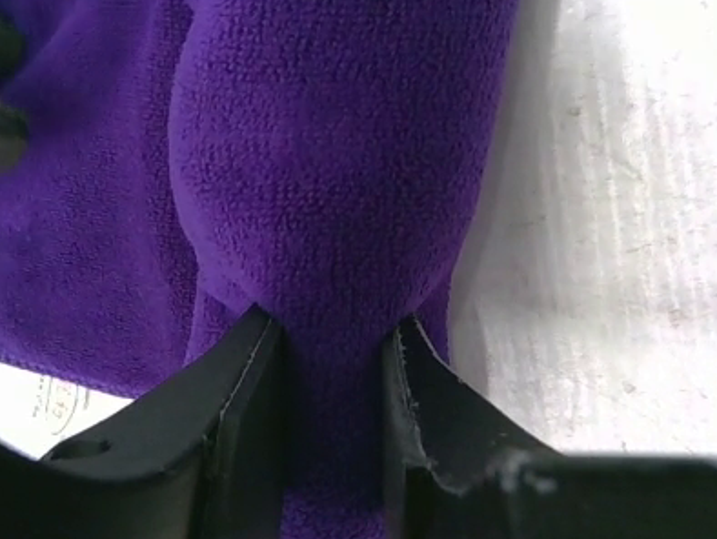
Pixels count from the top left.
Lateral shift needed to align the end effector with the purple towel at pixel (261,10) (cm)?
1.1 cm to the left

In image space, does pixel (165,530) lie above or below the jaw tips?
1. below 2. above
1

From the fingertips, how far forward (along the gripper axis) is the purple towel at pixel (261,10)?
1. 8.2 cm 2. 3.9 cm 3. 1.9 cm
3

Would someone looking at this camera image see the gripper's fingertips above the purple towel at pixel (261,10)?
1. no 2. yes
1

